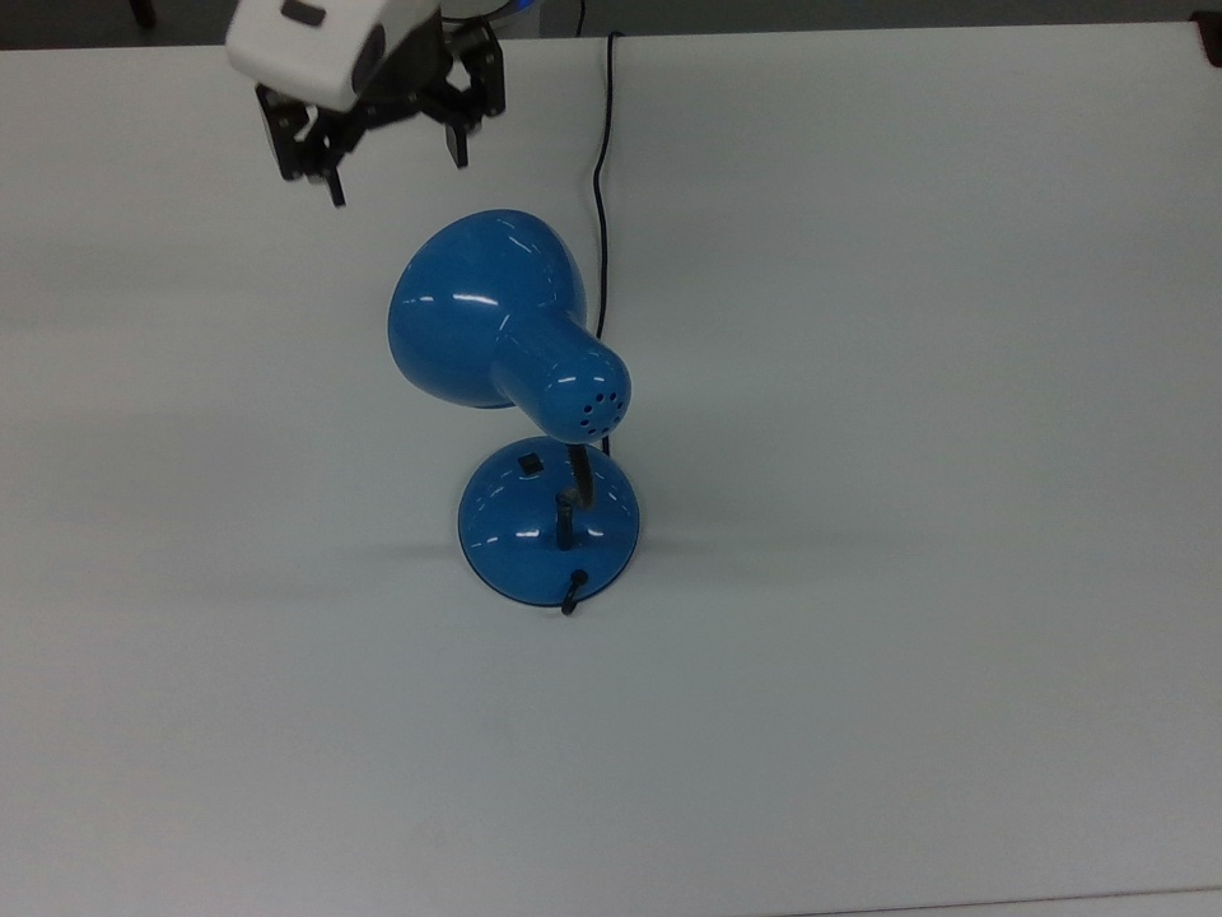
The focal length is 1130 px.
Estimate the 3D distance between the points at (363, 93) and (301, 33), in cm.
8.5
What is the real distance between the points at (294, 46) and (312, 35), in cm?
1.0
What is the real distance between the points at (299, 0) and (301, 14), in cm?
0.7
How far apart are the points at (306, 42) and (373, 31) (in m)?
0.032
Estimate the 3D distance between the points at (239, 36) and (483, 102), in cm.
19.4
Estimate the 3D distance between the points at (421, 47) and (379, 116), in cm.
7.8
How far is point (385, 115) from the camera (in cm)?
66.9
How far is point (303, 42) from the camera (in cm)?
52.9
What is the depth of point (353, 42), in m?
0.529
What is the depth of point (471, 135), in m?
0.727
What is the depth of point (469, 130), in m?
0.720
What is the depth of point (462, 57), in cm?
66.2
